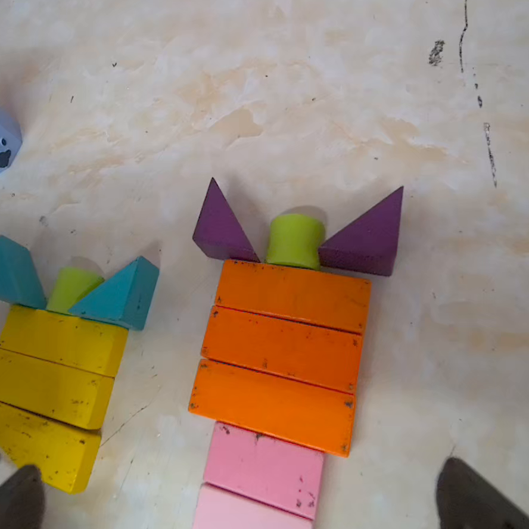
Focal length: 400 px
Tip to tip, the orange carrot measures about 9 centimeters.
A straight line from the pink bars at (260, 507) to the orange carrot at (282, 353) would be 7 centimeters long.
